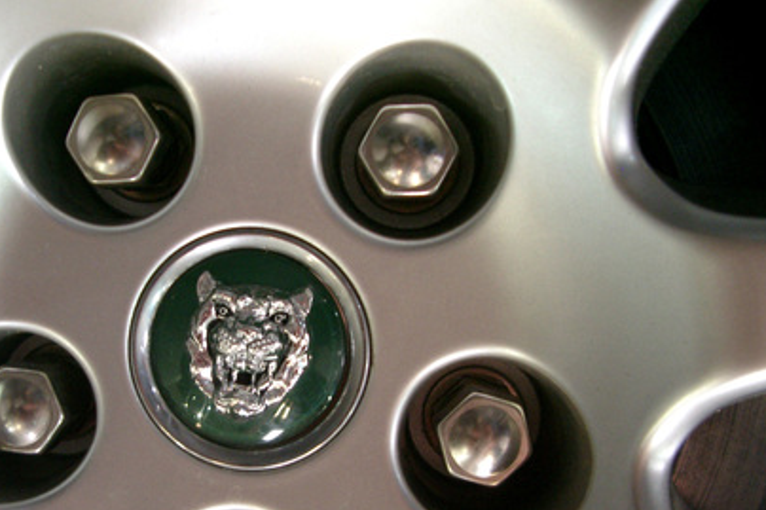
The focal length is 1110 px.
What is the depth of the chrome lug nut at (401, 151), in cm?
25.7
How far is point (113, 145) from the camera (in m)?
0.253
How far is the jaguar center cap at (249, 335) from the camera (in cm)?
25.7
